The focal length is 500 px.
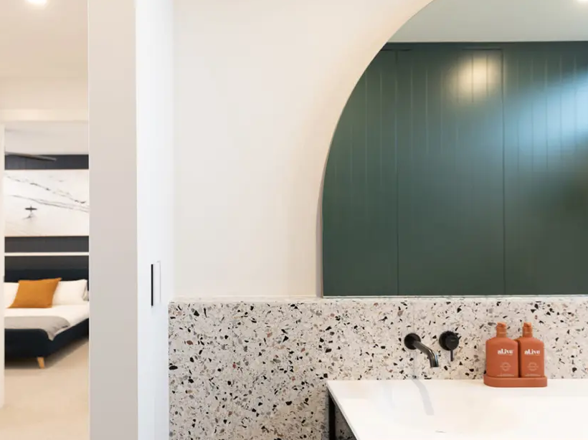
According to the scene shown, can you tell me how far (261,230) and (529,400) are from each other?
0.90 meters

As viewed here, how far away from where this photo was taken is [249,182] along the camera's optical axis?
1.57 meters

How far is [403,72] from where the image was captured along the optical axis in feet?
5.06

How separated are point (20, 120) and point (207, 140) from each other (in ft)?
9.18

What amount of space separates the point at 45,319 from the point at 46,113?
2.29 m

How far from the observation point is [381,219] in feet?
5.04

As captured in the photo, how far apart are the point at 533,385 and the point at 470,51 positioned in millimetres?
1001

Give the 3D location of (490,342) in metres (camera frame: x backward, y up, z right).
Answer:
(-1.43, -0.35, 0.56)

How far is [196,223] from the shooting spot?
1567 millimetres

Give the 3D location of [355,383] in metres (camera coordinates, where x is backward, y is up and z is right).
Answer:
(-1.44, -0.47, 0.18)

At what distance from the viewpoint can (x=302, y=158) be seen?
1576mm

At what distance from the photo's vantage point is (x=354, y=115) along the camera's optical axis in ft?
5.06

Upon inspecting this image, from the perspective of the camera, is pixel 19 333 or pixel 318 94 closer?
pixel 318 94

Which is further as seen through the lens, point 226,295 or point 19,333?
point 19,333

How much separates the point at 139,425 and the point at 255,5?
1.24 meters

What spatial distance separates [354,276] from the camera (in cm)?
152

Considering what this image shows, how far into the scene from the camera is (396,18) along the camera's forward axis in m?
1.58

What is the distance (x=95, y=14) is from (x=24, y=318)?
4786 millimetres

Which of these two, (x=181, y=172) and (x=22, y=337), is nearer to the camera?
(x=181, y=172)

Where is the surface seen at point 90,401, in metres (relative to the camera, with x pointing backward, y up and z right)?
(-1.07, -0.39, -0.43)

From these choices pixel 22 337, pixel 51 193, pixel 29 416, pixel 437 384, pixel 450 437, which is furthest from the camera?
pixel 51 193

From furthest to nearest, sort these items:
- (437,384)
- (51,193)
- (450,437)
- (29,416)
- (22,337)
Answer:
(51,193) > (22,337) > (29,416) > (437,384) > (450,437)

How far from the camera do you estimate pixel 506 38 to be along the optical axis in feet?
5.04
